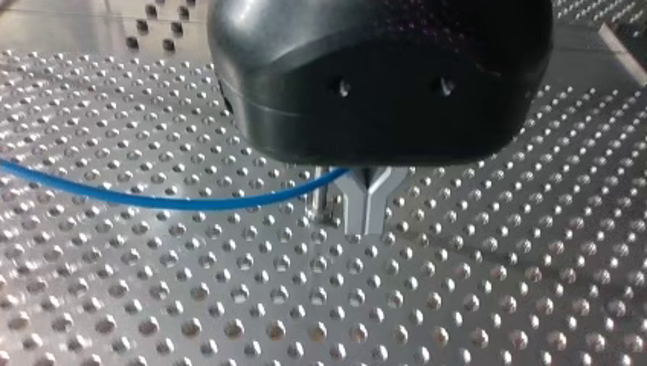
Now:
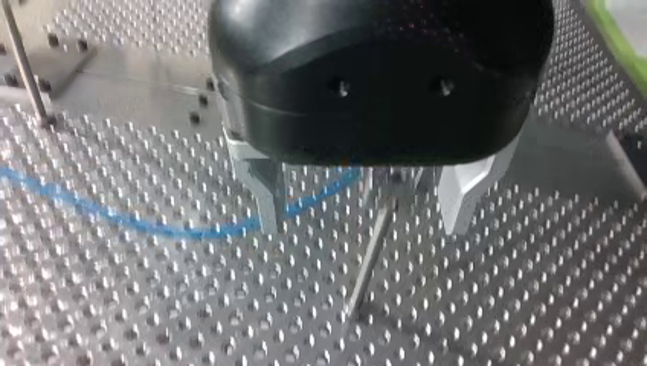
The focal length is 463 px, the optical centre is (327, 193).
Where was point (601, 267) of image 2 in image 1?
[605, 156]
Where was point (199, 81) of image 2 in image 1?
[138, 8]
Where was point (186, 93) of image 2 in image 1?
[124, 20]
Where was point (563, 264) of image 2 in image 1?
[561, 156]
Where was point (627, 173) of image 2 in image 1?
[626, 62]
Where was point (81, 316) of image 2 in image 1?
out of view
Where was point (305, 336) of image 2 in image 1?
[264, 251]
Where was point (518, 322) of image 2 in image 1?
[512, 218]
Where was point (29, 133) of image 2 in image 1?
out of view
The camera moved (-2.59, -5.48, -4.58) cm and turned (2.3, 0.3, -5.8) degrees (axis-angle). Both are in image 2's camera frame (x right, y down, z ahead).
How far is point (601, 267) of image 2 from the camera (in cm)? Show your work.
In image 1: (605, 156)
Lens distortion: small
Without the rotation = (605, 156) rotated by (-2.3, -0.3, 5.8) degrees = (603, 203)
Shift in y = 203 − 267 = -64 px
Pixels from centre = 203 − 193 = 10 px
Depth = (focal length × move down − pixels from centre × move ahead) / shift = (463 × (-5.48) − 10 × (-4.58)) / (-64) = (-2537.24 − (-45.8)) / (-64) = -2491.44 / (-64) = 38.9 cm
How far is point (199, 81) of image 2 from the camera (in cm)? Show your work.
In image 1: (138, 8)
Lens distortion: small
Without the rotation = (138, 8) rotated by (-2.3, -0.3, 5.8) degrees = (157, 11)
Shift in y = 11 − 81 = -70 px
Pixels from centre = 11 − 193 = -182 px
Depth = (focal length × move down − pixels from centre × move ahead) / shift = (463 × (-5.48) − (-182) × (-4.58)) / (-70) = (-2537.24 − 833.56) / (-70) = -3370.8 / (-70) = 48.2 cm
